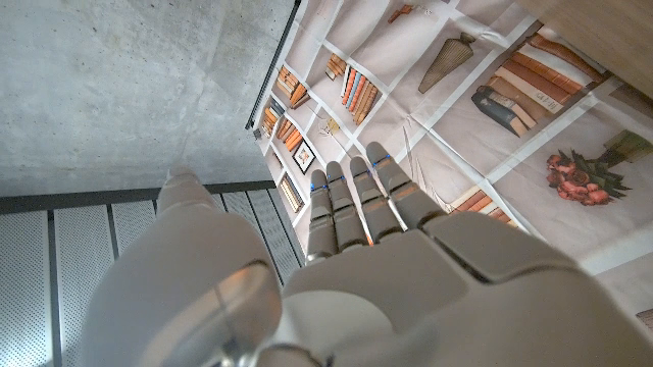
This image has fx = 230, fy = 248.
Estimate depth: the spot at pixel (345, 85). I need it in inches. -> 28.4
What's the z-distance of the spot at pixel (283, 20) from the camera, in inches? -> 37.6
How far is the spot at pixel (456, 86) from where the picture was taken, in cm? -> 50.0
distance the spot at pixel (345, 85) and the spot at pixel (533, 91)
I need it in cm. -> 45.8
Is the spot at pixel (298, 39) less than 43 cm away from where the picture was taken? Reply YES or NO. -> NO
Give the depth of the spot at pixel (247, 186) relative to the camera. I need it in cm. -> 173.4
